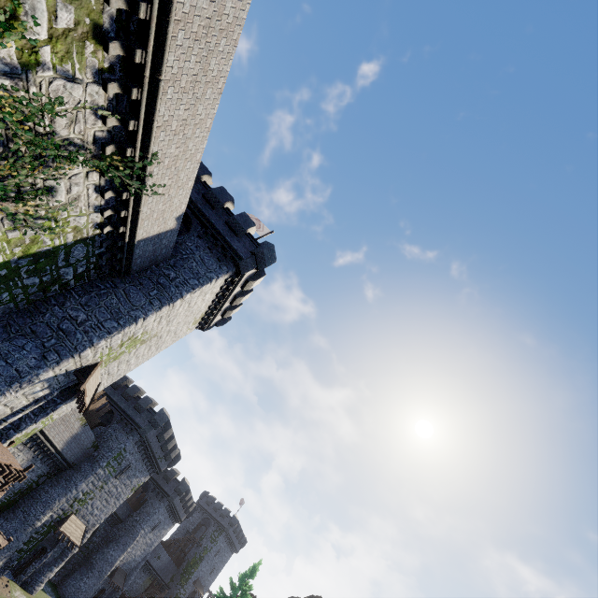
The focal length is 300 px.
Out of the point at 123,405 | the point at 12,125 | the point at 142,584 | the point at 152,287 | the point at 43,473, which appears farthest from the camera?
the point at 142,584

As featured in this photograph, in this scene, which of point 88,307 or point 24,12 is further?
point 88,307

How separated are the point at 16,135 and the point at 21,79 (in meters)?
1.23

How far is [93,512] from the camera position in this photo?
3284 cm

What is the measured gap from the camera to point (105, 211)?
11.6m

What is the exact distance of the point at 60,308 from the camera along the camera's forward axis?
13.8 m

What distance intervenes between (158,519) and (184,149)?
54.7 m

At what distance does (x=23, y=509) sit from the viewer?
2644 cm

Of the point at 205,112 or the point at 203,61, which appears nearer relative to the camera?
the point at 203,61

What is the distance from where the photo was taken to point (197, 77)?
9266 mm

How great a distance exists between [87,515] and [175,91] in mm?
42042

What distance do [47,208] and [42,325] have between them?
6.41 meters

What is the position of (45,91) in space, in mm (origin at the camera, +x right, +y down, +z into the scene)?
(-6164, -5052, 7266)

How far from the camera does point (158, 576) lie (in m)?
54.1

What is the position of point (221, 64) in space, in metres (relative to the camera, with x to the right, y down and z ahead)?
(-2.46, -7.46, 9.52)

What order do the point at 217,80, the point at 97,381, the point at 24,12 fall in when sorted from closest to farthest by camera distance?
the point at 24,12 → the point at 217,80 → the point at 97,381

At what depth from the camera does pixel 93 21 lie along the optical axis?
22.4ft

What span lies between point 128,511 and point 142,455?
15561 millimetres

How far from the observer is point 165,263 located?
57.7 ft

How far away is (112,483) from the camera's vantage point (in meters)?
33.3

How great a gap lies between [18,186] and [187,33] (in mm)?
6202

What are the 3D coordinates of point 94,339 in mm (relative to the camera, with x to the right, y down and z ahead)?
(-9538, 1899, 13969)

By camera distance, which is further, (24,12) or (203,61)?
(203,61)
